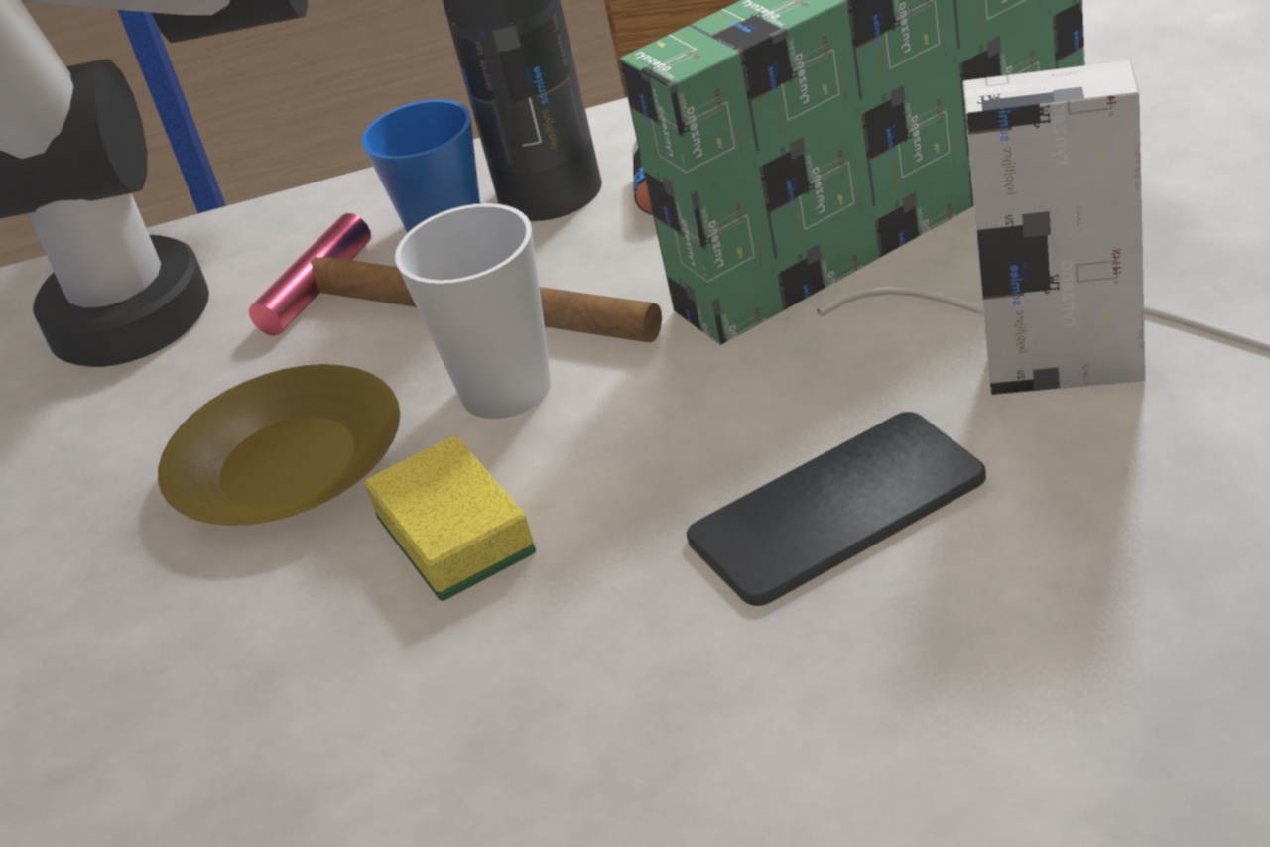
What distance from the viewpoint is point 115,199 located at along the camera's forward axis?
47.43 inches

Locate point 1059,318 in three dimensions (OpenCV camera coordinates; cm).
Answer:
(23.2, -5.7, 100.2)

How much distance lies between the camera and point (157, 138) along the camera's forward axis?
11.849ft

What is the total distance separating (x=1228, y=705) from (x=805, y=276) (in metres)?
0.41

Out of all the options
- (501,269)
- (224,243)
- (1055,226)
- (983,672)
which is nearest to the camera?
(983,672)

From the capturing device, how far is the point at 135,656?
3.297ft

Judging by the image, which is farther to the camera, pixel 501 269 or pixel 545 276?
pixel 545 276

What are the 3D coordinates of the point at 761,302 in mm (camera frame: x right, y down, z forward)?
(78, -75, 1127)

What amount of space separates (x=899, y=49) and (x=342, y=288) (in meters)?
0.40

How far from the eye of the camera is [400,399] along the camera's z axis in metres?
1.15

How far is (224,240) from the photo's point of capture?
1.34 m

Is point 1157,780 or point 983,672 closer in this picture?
point 1157,780

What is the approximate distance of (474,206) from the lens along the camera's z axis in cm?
109.4

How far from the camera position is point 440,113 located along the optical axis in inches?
50.41

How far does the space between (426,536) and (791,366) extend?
9.85 inches

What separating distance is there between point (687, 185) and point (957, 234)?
21.1 cm

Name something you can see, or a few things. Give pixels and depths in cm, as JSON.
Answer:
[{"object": "cup", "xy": [481, 307], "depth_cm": 104.9}, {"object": "hammer", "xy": [388, 287], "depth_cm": 121.3}]

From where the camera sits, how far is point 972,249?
3.789 feet
